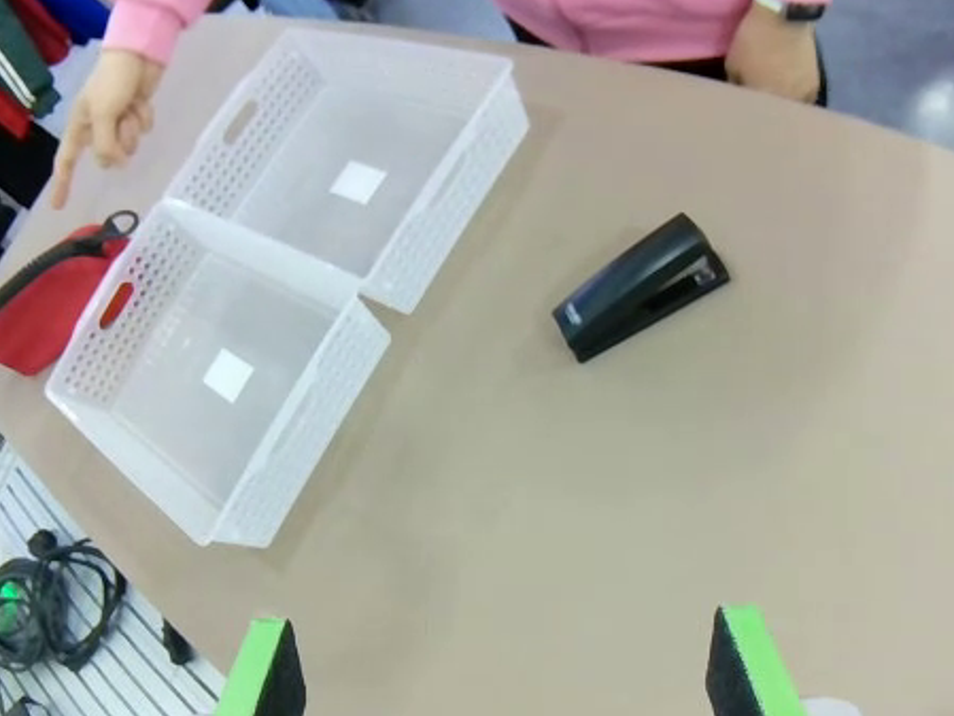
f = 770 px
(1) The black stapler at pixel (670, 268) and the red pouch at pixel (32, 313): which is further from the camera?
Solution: The red pouch
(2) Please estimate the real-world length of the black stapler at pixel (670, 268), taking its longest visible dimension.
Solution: 11.0 centimetres
